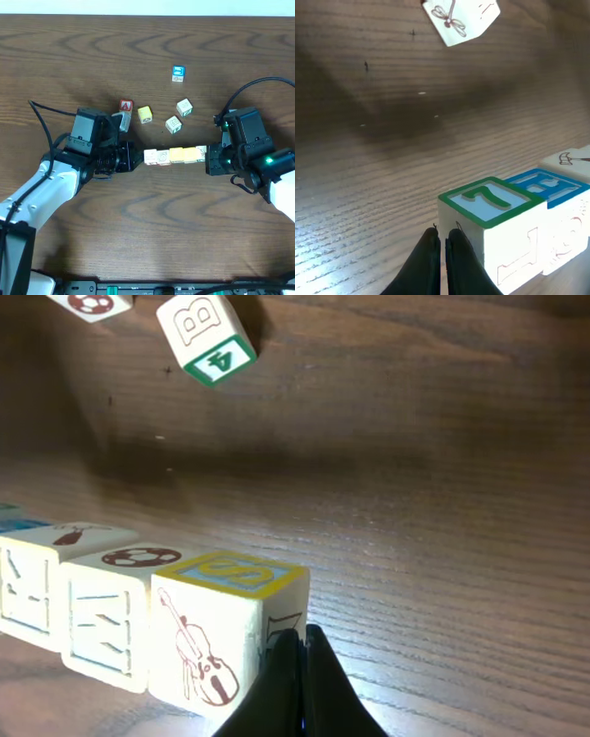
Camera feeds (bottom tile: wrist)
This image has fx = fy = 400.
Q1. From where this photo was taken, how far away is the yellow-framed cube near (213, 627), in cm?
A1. roughly 8.3 centimetres

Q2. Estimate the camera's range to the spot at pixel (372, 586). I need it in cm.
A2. roughly 18.3 centimetres

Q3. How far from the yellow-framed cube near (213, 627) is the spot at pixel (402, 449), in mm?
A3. roughly 128 millimetres

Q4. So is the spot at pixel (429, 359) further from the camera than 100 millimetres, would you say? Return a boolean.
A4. true

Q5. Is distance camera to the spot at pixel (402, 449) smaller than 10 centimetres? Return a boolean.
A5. false

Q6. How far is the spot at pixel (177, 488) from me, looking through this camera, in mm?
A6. roughly 205 millimetres

